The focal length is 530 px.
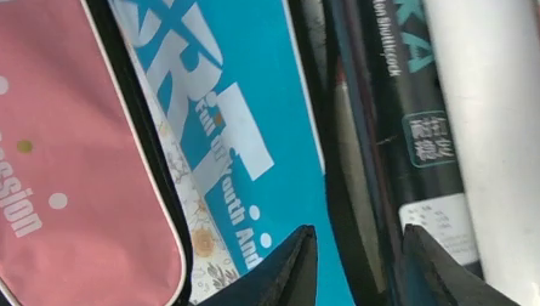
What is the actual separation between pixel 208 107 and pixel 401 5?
0.196 meters

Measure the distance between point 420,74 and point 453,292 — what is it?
26.1cm

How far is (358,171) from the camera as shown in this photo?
1.189 ft

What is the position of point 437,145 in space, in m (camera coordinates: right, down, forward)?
(0.107, -0.005, 0.322)

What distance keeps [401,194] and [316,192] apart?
8.0 cm

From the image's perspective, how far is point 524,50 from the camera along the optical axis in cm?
28.9

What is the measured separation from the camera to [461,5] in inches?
11.99

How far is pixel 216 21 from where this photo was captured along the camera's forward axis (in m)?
0.463

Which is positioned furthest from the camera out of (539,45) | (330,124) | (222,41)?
(222,41)

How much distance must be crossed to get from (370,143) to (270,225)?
117 millimetres

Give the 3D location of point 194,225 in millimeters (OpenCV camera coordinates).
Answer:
(-70, 70, 528)

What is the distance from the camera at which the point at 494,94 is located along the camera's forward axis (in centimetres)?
29.1

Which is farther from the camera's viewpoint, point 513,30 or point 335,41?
point 335,41

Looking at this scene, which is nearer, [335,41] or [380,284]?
[380,284]

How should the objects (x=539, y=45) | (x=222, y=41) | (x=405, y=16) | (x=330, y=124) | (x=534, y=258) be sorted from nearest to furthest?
1. (x=534, y=258)
2. (x=539, y=45)
3. (x=405, y=16)
4. (x=330, y=124)
5. (x=222, y=41)

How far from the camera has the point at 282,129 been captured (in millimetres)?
412

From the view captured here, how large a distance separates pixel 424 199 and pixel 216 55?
229mm

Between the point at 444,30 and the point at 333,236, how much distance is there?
16.1cm

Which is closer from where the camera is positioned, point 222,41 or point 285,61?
point 285,61

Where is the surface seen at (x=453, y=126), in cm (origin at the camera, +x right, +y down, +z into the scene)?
(11.5, -1.7, 31.8)

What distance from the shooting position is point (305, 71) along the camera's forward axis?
40.6cm

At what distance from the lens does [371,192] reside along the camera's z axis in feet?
1.129

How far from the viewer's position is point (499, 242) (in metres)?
0.288
